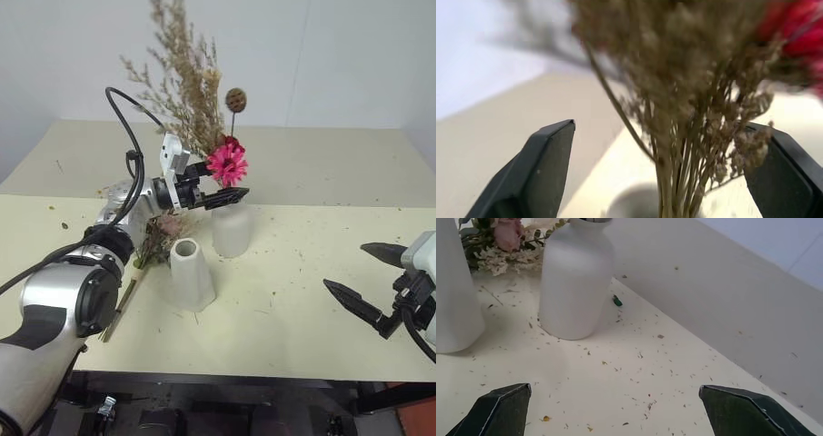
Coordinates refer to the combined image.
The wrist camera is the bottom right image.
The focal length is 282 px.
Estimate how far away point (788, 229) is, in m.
0.58
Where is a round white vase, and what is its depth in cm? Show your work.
Position in the image: (575, 273)
Opposite edges: (543, 264), (614, 269)
Size in the image = √((614 - 543)² + (269 - 264)²) = 71 px
Real size ≈ 7.5 cm
Depth = focal length · real size / size in the image = 282 · 7.5 / 71 = 29.8 cm
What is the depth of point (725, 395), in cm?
8.9
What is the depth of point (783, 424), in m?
0.07
